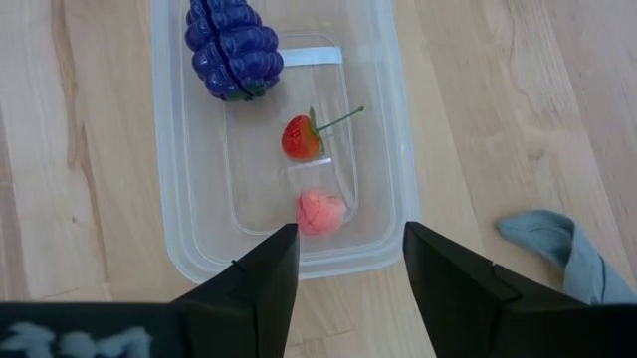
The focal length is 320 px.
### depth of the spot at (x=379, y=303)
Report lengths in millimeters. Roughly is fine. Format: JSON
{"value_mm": 199}

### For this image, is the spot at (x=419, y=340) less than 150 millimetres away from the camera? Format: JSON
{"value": false}

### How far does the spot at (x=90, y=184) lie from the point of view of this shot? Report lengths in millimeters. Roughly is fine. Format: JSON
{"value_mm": 199}

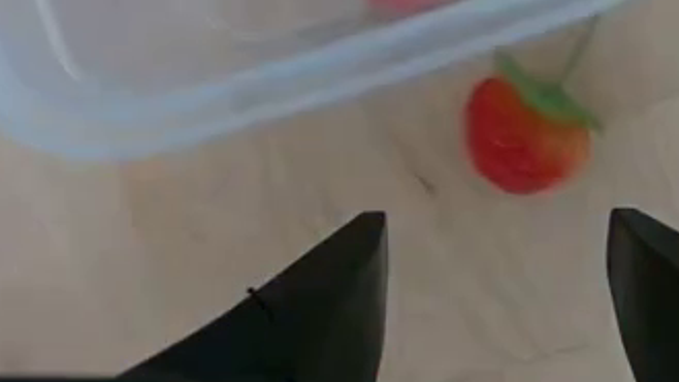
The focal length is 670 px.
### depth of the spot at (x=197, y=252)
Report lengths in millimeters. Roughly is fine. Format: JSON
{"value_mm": 165}

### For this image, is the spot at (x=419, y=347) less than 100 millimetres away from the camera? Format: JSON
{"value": false}

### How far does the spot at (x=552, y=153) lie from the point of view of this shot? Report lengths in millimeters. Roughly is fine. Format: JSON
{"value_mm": 129}

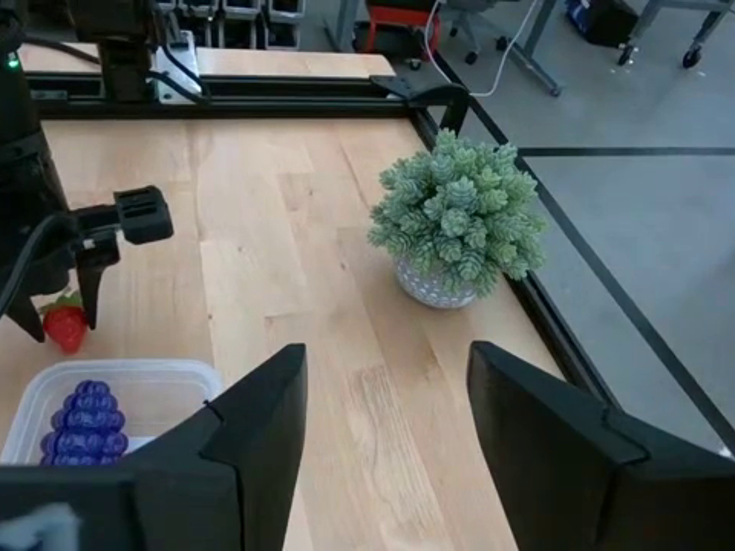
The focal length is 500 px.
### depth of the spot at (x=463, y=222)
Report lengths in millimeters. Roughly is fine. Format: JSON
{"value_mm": 376}

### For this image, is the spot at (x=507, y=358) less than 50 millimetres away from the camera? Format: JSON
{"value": false}

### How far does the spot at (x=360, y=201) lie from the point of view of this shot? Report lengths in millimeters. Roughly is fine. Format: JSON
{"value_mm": 556}

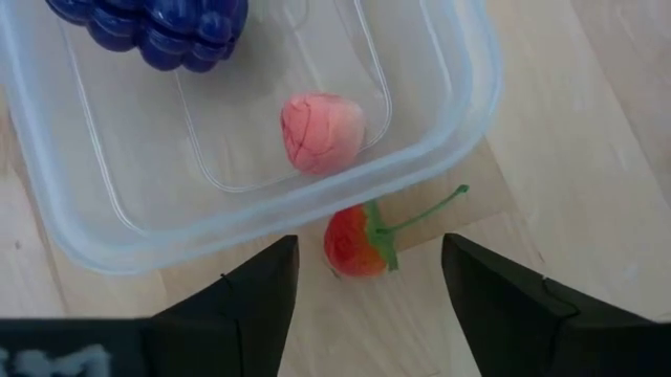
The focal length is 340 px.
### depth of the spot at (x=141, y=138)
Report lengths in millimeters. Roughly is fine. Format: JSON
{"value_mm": 143}

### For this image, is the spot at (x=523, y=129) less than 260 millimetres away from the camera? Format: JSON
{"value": true}

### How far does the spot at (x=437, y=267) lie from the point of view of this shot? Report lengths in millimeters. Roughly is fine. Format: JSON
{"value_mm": 123}

